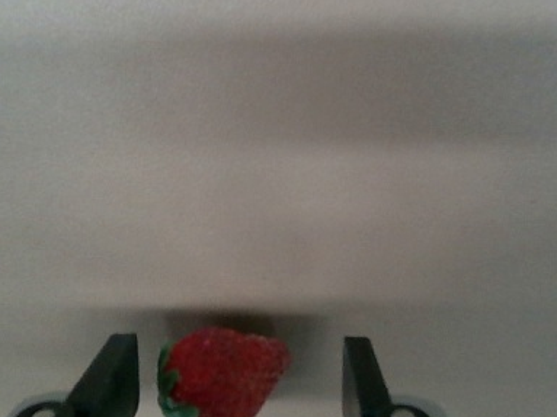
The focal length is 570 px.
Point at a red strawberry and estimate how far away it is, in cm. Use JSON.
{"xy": [217, 375], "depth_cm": 14.9}
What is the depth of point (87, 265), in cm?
16.4
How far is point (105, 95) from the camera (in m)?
0.150
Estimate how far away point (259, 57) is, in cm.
14.6
